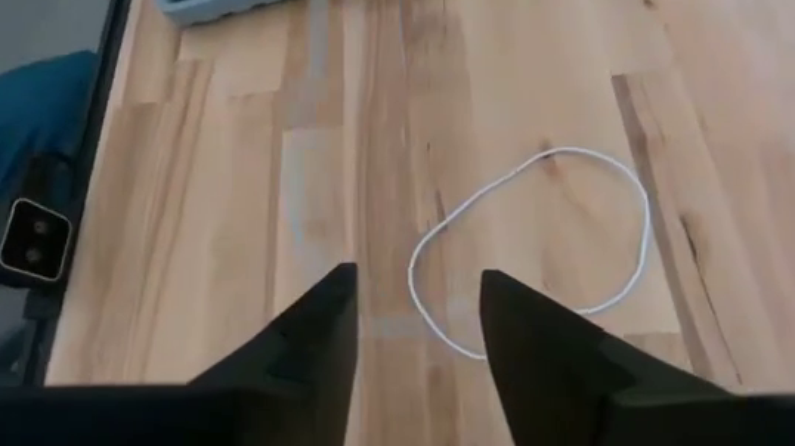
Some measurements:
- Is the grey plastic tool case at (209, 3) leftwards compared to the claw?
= yes
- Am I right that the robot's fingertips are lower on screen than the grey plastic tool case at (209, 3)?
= yes
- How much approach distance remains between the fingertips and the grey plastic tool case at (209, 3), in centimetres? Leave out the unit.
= 28.8
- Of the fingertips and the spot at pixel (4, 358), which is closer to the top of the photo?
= the fingertips
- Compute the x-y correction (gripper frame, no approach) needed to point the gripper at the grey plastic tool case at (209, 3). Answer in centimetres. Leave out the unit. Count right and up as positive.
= (-13.7, 7.2)
